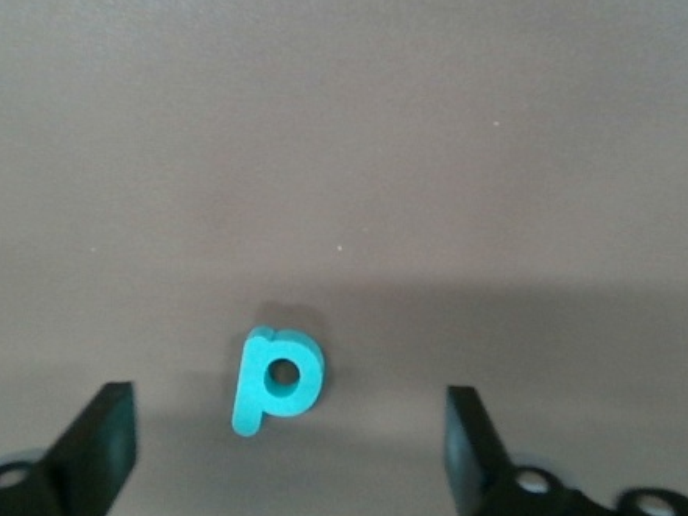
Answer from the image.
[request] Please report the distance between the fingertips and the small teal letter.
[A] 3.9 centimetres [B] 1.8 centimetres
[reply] [B]
